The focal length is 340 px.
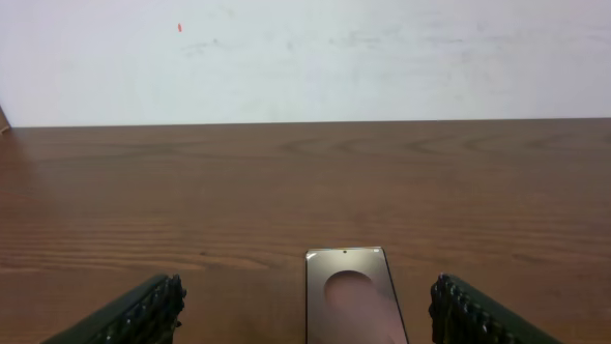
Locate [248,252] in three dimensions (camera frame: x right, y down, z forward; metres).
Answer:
(-0.059, 0.083, 0.347)

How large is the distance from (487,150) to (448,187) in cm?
13.6

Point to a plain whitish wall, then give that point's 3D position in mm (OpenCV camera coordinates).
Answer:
(337, 50), at (53, -205, 569)

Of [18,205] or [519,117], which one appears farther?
[519,117]

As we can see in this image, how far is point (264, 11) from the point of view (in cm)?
53.8

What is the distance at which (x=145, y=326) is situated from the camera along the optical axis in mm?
81

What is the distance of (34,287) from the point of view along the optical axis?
1.024 feet

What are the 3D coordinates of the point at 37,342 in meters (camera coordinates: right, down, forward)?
(-0.214, 0.136, 0.265)

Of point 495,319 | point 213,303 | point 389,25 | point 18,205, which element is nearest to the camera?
point 495,319

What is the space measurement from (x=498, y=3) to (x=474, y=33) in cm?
5.3

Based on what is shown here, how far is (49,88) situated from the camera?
60.1 cm

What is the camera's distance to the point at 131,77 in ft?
1.941

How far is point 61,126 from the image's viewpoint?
2.096 ft

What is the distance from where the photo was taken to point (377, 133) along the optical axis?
0.584m

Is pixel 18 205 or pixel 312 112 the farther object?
pixel 312 112

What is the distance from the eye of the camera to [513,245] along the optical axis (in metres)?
0.346

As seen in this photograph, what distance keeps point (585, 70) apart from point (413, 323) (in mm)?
600

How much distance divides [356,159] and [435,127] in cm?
18.8
